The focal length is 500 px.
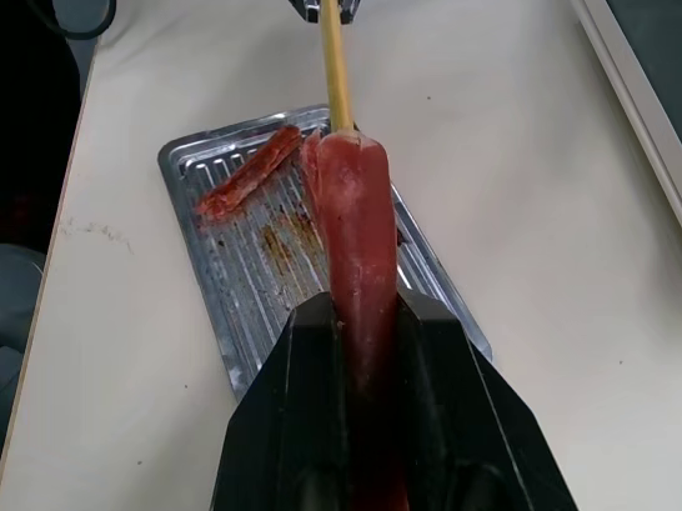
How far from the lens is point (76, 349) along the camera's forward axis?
0.28 m

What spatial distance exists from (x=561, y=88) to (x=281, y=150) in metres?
0.23

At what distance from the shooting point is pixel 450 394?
6.3cm

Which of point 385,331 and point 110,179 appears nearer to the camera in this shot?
point 385,331

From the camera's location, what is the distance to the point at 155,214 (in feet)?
1.08

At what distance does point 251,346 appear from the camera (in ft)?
0.90

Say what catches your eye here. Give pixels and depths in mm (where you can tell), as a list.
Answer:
- skewer [336, 53]
- sausage [360, 228]: 90 mm

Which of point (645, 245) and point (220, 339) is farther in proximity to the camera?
point (645, 245)

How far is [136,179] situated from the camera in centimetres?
34.0

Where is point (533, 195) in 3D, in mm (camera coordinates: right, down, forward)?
(135, -42, 347)

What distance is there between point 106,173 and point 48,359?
133 mm

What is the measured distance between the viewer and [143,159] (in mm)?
349

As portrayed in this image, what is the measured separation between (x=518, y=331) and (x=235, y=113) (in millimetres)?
255

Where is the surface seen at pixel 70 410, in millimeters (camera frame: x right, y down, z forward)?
(-144, 82, 260)

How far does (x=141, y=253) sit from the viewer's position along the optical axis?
313mm

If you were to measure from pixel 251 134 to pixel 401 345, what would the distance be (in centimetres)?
29.9

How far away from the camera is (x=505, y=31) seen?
428 millimetres

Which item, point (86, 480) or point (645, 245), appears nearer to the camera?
point (86, 480)
